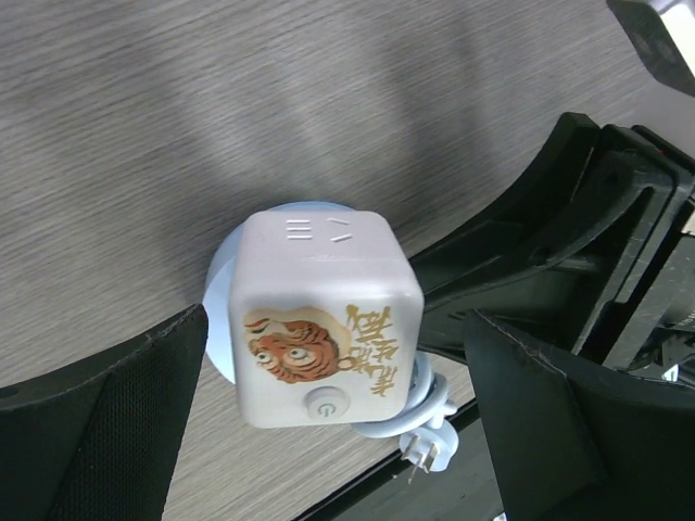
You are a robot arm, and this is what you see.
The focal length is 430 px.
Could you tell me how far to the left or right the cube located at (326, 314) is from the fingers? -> 0.3 cm left
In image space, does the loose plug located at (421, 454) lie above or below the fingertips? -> below
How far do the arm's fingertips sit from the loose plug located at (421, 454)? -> 14.2 cm
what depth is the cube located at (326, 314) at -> 11.5 cm
